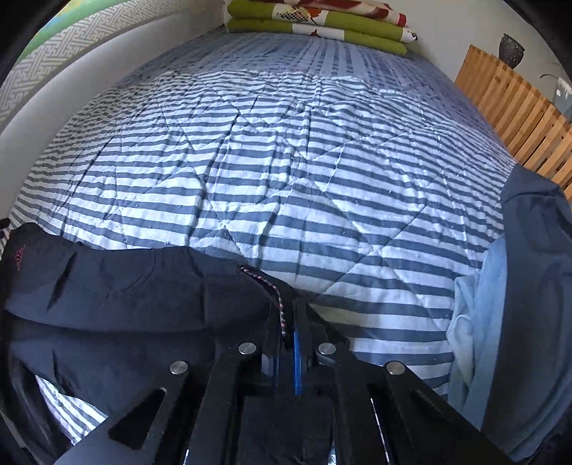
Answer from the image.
Q: How far does the camera sit from the surface at (122, 240)? Answer in a sentence.
A: The camera is 19 cm from the surface at (122, 240).
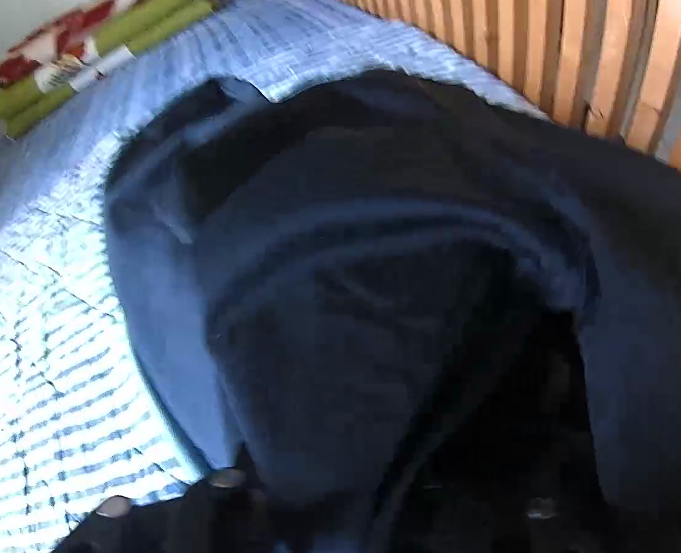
Q: How far does the camera sit from the surface at (334, 68)? Answer in a sentence.
A: The camera is 55 cm from the surface at (334, 68).
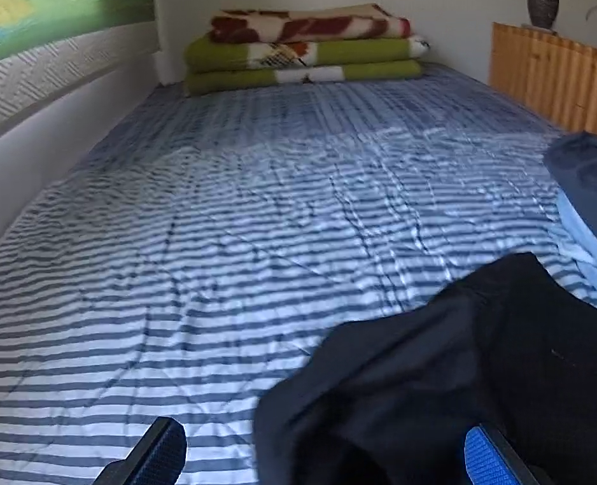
Q: How far does the camera sit from the surface at (451, 157)? Answer in a sentence.
A: The camera is 72 cm from the surface at (451, 157).
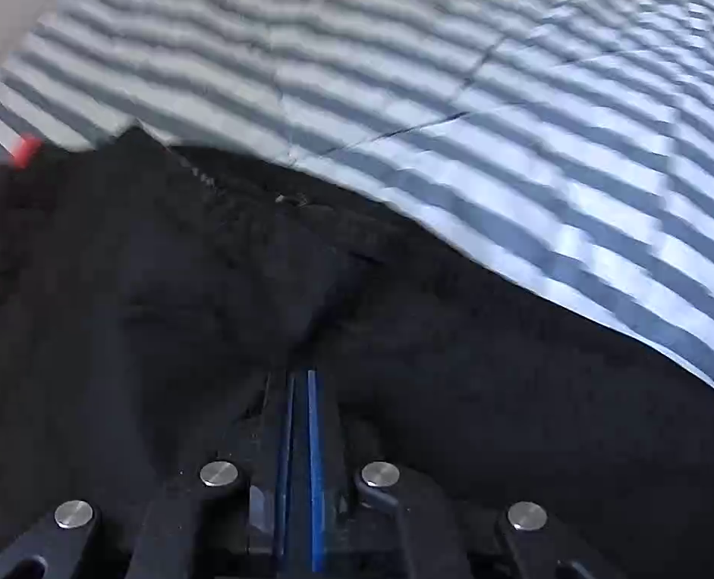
Q: How far does the camera sit from the surface at (474, 440)? Answer in a sentence.
A: The camera is 13 cm from the surface at (474, 440).
